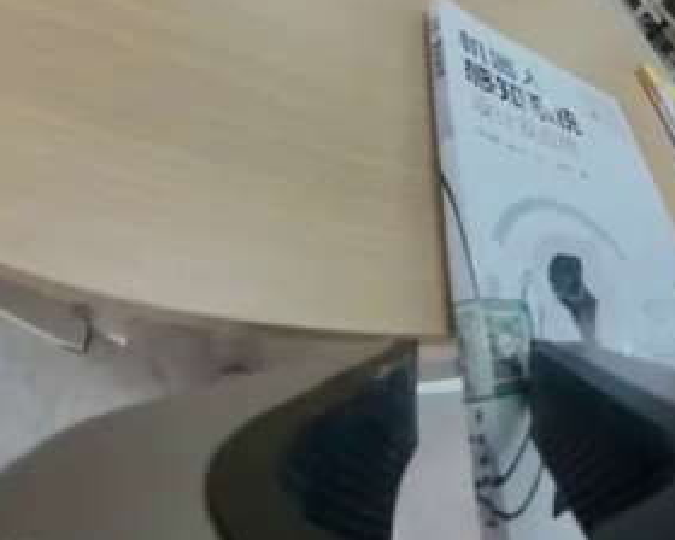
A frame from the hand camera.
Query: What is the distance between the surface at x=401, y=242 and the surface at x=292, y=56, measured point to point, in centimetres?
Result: approx. 8.8 cm
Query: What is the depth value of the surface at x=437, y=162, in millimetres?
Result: approx. 143 mm
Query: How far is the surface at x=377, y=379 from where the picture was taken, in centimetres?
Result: approx. 8.8 cm
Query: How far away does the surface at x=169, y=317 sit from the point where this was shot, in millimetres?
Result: approx. 104 mm
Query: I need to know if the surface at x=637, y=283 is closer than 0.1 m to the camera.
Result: no
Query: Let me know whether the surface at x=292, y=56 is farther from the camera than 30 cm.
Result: no
